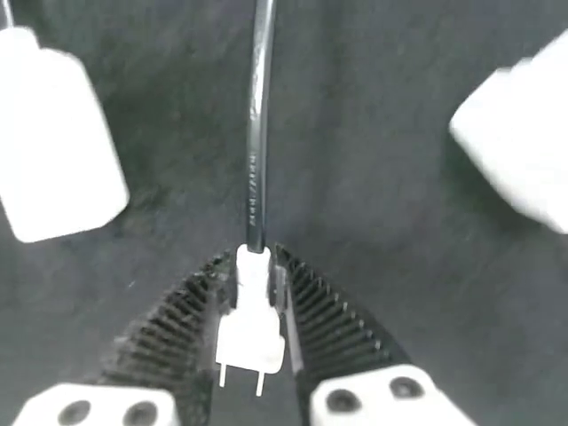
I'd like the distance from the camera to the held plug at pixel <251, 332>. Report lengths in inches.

4.8 in

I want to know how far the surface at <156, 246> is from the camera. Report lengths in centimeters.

15.0 cm

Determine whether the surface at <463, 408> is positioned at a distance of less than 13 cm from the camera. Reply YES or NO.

NO

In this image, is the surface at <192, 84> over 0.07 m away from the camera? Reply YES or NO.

YES

